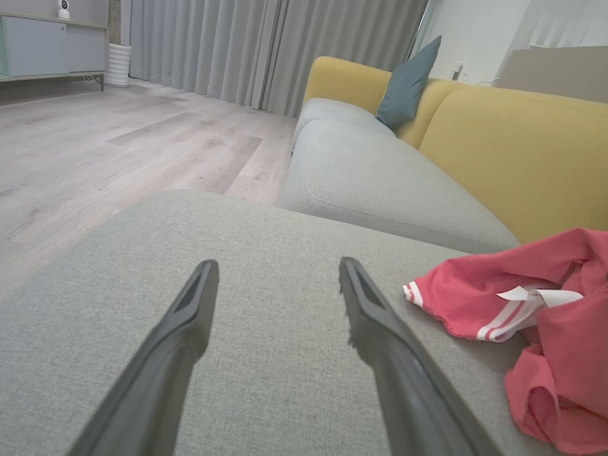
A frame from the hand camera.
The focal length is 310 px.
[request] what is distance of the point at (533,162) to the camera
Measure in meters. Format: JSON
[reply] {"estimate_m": 0.865}
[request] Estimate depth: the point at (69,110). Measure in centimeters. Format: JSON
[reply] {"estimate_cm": 189.8}
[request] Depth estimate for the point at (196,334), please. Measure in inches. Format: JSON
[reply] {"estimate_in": 3.0}
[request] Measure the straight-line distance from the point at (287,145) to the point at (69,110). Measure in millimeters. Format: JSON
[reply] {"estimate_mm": 1503}
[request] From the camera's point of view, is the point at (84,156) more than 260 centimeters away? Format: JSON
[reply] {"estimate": false}
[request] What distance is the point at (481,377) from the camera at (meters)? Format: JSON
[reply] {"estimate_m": 0.272}
